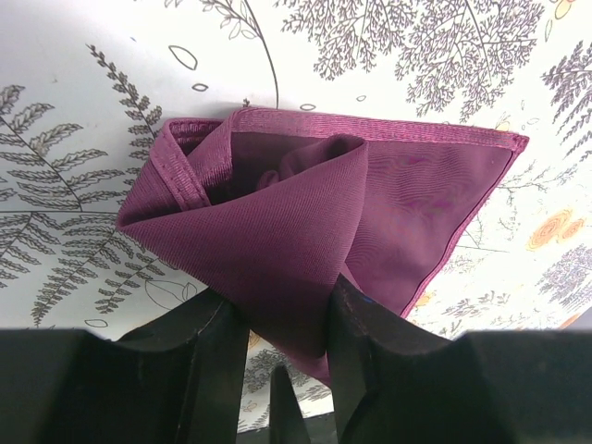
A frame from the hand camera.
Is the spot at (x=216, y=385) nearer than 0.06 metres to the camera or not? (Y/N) N.
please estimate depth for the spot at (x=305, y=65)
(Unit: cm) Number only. 11.4
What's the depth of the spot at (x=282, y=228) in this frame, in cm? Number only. 10.2
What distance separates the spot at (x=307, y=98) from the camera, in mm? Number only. 122
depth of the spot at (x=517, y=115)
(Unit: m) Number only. 0.174
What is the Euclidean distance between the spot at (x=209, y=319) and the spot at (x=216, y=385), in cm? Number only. 1.6
